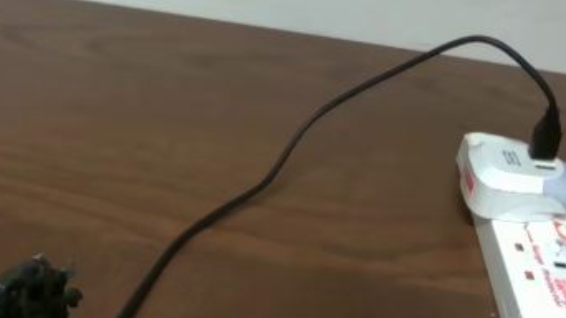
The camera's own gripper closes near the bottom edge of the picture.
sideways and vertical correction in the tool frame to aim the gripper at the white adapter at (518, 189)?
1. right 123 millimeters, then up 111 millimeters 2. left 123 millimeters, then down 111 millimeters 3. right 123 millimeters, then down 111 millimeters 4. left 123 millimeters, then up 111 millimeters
3. right 123 millimeters, then down 111 millimeters

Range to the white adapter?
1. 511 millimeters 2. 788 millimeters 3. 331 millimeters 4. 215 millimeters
3. 331 millimeters

